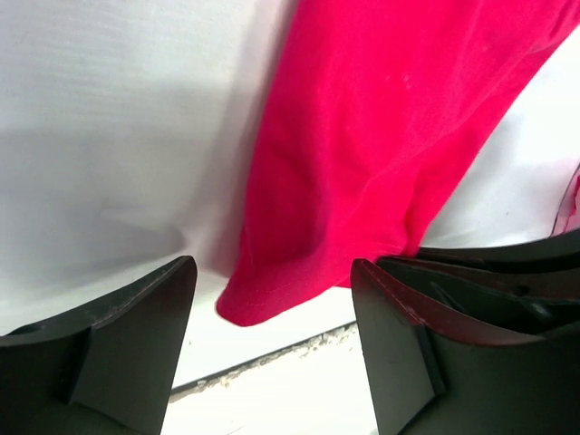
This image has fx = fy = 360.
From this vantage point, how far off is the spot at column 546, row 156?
32.7 cm
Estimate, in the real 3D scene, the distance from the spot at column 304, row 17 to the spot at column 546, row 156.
31.5 cm
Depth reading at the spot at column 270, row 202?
15.4 cm
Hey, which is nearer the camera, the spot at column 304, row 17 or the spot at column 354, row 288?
the spot at column 304, row 17
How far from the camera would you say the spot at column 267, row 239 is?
16.1 cm
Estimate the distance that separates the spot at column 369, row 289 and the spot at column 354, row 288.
2.4 cm
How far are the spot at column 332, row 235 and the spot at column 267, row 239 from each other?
3.7 cm
